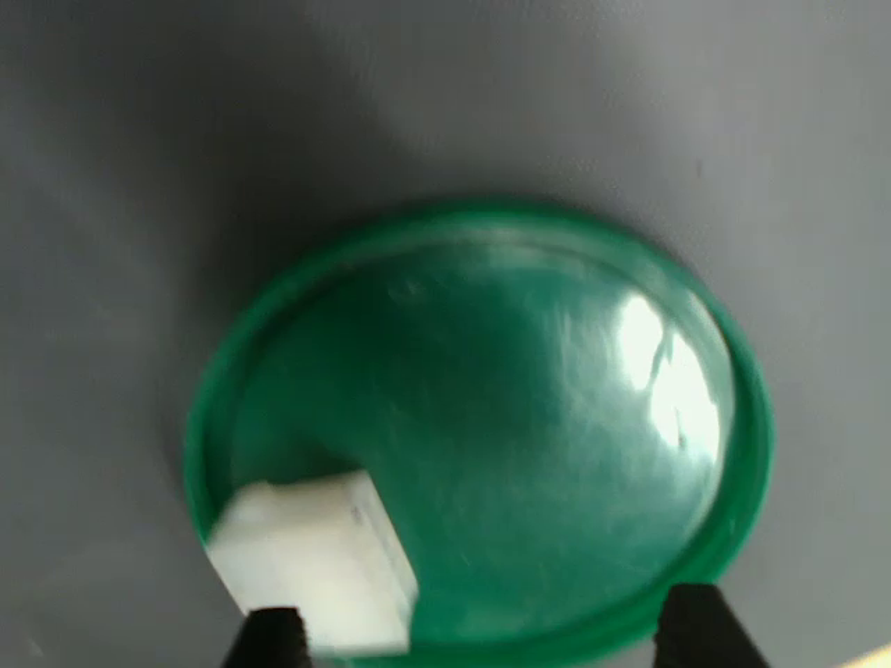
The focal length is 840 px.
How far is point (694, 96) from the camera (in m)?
0.110
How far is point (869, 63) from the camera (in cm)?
10.9
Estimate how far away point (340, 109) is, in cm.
10.8
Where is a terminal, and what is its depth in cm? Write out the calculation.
Pixel: (316, 560)
Opposite edges: (222, 581), (406, 559)
Span in the image = √((406 − 222)² + (581 − 559)²) = 185 px
Physical span ≈ 2.9 cm
Distance = focal length × physical span / span in the image = 840 × 2.9 / 185 = 13.2 cm
